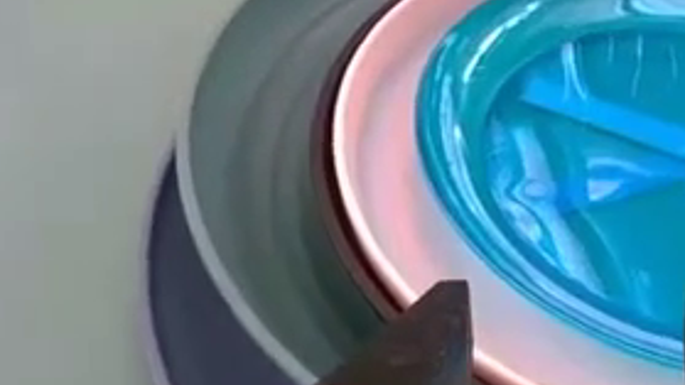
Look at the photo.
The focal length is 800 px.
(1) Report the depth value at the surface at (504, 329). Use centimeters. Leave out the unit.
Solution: 15.9
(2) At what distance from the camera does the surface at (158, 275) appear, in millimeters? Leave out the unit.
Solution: 213
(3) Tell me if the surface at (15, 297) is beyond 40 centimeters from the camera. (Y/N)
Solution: N.
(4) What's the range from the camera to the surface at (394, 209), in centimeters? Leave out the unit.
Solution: 18.1
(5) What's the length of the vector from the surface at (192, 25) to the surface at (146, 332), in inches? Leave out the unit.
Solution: 5.5
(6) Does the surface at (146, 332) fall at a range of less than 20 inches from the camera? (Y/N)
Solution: Y.
